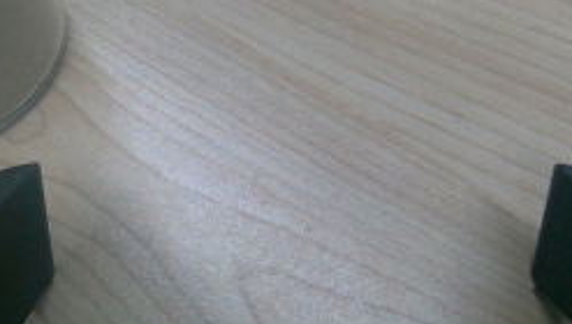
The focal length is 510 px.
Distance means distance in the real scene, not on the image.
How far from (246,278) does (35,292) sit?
1.29 inches

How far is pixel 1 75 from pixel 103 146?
0.86 inches

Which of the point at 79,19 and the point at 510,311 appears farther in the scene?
the point at 79,19

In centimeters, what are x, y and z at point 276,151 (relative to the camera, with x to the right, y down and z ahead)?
(-0.2, -0.2, 9.6)

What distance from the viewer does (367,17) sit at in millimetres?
114

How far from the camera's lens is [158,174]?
9.2 cm

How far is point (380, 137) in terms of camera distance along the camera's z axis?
0.100m

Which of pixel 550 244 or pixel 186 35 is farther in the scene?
pixel 186 35

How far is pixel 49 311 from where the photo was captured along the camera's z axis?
0.261 feet

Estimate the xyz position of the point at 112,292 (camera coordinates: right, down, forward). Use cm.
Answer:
(-2.9, 2.2, 8.2)

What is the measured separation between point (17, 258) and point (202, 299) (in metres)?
0.030

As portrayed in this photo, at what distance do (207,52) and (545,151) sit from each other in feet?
0.231

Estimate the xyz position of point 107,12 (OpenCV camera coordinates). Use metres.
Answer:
(-0.040, -0.034, 0.109)

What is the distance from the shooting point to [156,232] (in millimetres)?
87

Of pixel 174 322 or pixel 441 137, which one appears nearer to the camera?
pixel 174 322

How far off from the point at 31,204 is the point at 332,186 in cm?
5.1

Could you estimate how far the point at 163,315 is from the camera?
3.19 inches

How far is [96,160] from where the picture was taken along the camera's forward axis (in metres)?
0.092

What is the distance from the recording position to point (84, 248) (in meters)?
0.085

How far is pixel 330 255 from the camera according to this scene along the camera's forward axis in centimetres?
8.8

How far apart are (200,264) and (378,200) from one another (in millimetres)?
34
